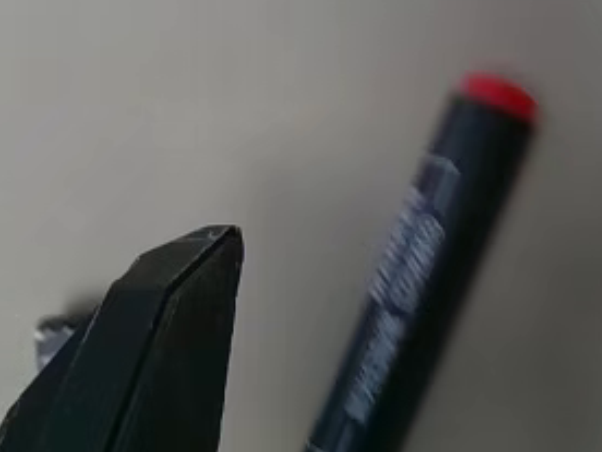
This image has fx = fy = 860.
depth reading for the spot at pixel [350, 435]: 16cm
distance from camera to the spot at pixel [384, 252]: 17cm
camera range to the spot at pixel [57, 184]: 17cm
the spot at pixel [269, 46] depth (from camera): 17cm
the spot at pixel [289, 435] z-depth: 17cm
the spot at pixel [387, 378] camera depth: 16cm
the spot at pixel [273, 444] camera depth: 17cm
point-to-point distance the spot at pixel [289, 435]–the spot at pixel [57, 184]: 6cm
